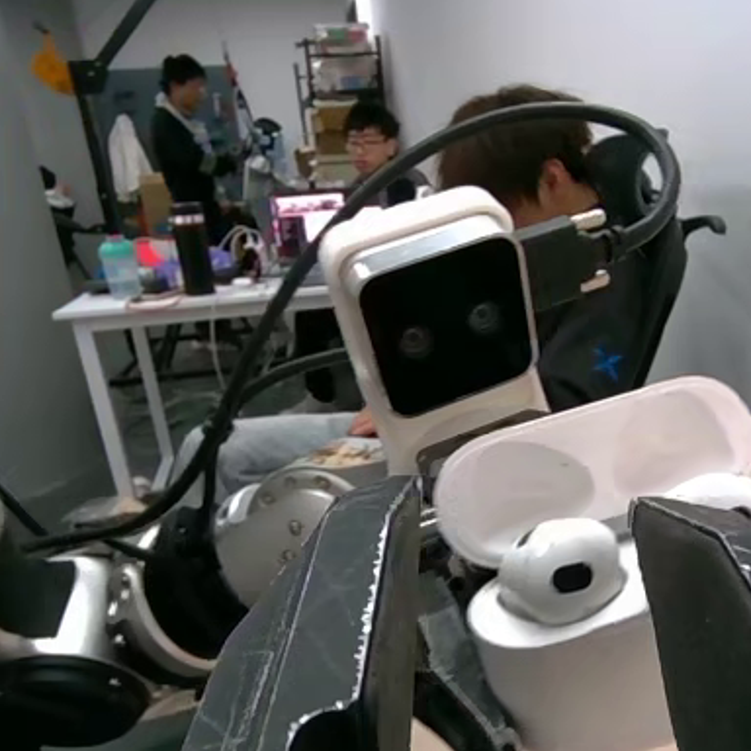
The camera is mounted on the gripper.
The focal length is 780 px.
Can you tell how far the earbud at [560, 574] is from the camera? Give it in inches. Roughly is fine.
5 in or so.

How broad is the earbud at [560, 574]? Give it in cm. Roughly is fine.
Close to 2 cm.

